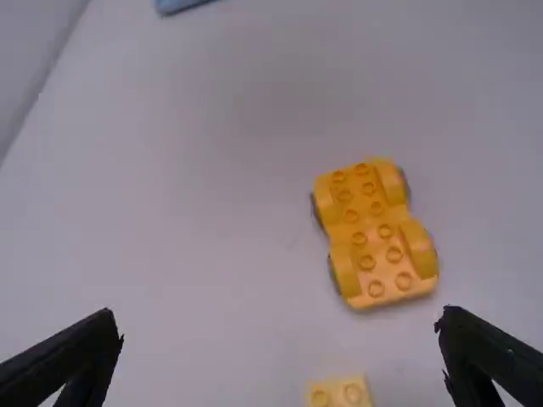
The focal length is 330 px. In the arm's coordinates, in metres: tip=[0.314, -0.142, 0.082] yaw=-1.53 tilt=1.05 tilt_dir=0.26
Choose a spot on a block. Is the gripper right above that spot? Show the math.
Block: pixel (339, 394)
Spot straight below the gripper: (355, 368)
Gap right in the picture ≈ -0.007 m
Gap up in the picture ≈ -0.014 m
Picture right, in the arm's axes = (cos(yaw), sin(yaw)) = (cos(-1.53), sin(-1.53)) = (0.041, -0.999)
Picture up, in the arm's axes = (-sin(yaw), cos(yaw)) = (0.999, 0.041)
Move = gap right × picture right + gap up × picture up = -0.007 × (0.041, -0.999) + (-0.014) × (0.999, 0.041) = (-0.014, 0.006) m
Target = tip + move = (0.314, -0.142) + (-0.014, 0.006) = (0.300, -0.136) m
Length of the move = √((-0.014)² + 0.006²) = 0.015 m
Lined up (within 0.02 m)? 0.015 < 0.02, so yes
